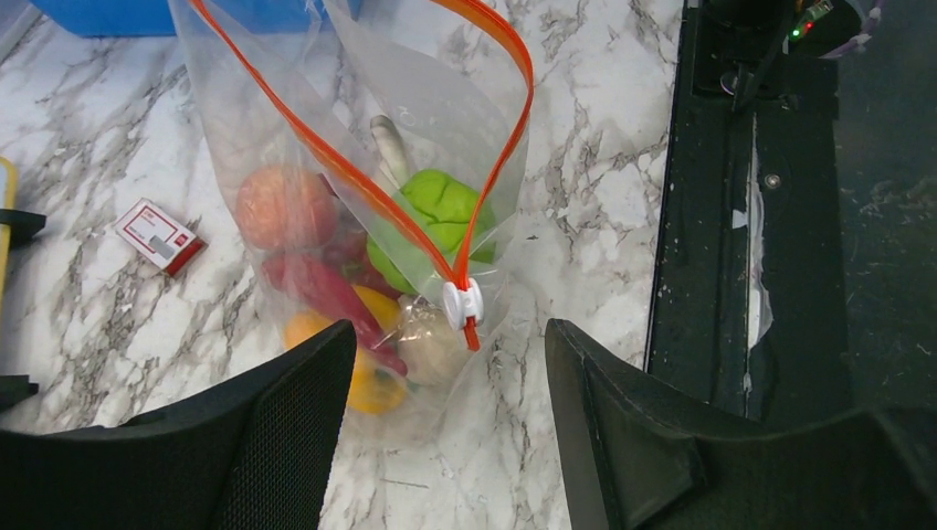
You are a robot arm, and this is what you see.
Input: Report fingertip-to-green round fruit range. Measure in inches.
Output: The green round fruit sits 4.1in from the gripper's fingertips.
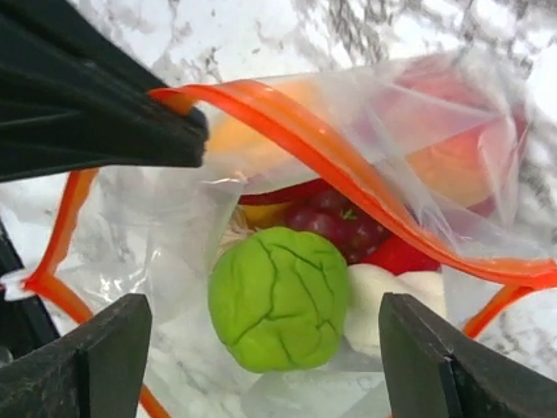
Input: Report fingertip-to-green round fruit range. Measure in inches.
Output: The green round fruit sits 3.8in from the gripper's fingertips.
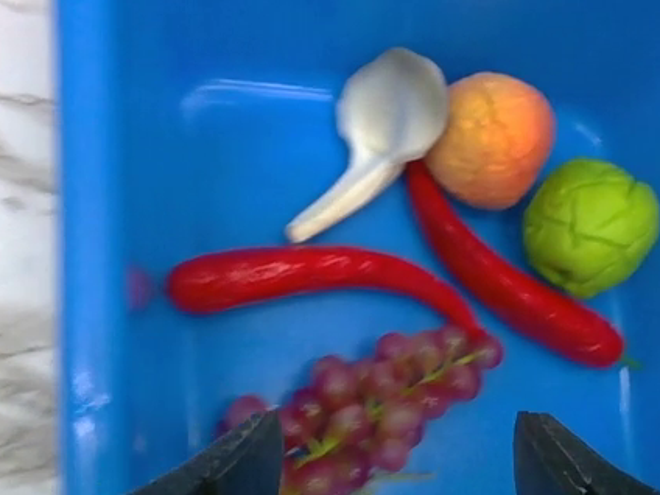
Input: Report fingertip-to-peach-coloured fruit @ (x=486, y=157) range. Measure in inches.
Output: The peach-coloured fruit @ (x=486, y=157) sits 8.0in from the gripper's fingertips.
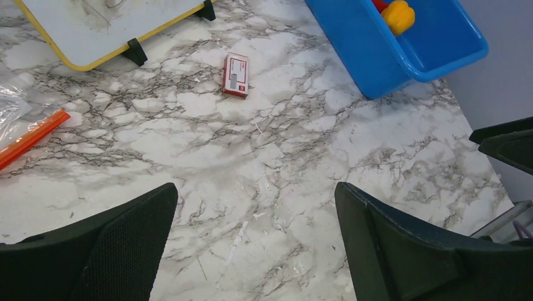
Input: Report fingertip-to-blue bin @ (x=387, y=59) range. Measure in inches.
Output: The blue bin sits 16.5in from the gripper's fingertips.
